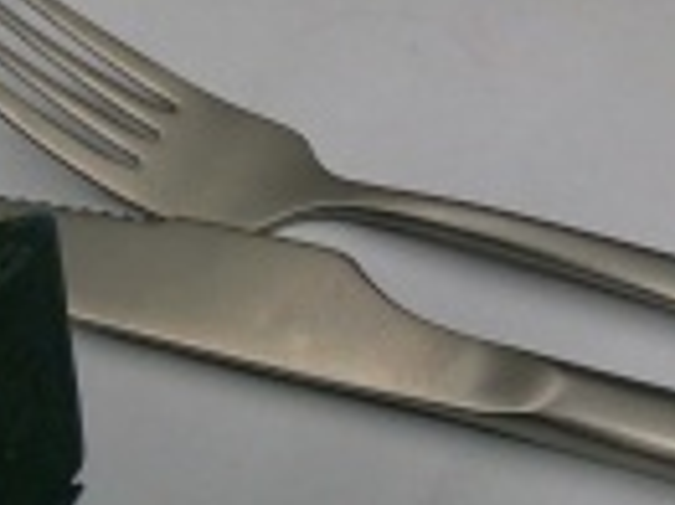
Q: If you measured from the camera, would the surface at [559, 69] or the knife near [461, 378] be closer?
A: The knife near [461, 378], it seems.
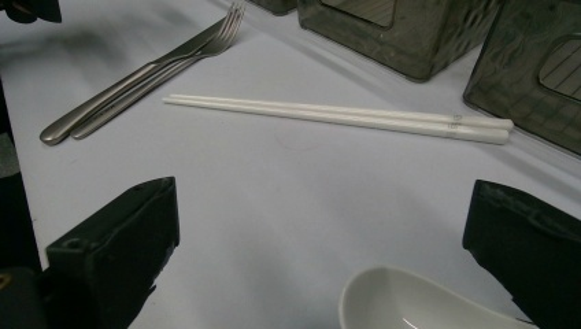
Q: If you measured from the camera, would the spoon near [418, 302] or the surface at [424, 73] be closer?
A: The spoon near [418, 302], it seems.
